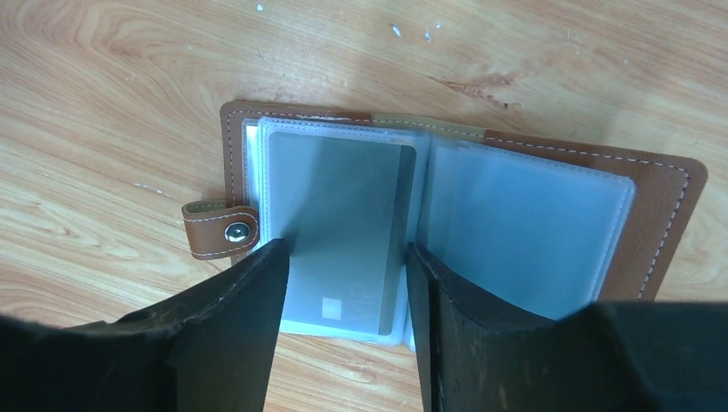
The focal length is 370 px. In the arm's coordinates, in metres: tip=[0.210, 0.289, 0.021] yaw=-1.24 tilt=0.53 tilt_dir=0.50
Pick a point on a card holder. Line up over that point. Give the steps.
Card holder: pixel (524, 233)
Where the gripper would land: (345, 248)
Error right in the image ≈ 0.060 m
Error up in the image ≈ 0.020 m
Image right, in the arm's axes = (cos(yaw), sin(yaw)) = (cos(-1.24), sin(-1.24)) = (0.325, -0.946)
Image up, in the arm's axes = (-sin(yaw), cos(yaw)) = (0.946, 0.325)
Move = error right × image right + error up × image up = 0.060 × (0.325, -0.946) + 0.020 × (0.946, 0.325) = (0.038, -0.050) m
New position = tip + move = (0.210, 0.289) + (0.038, -0.050) = (0.248, 0.239) m
Distance to move = √(0.038² + (-0.050)²) = 0.063 m
Lined up before moving (within 0.02 m)? 0.063 ≥ 0.02, so no
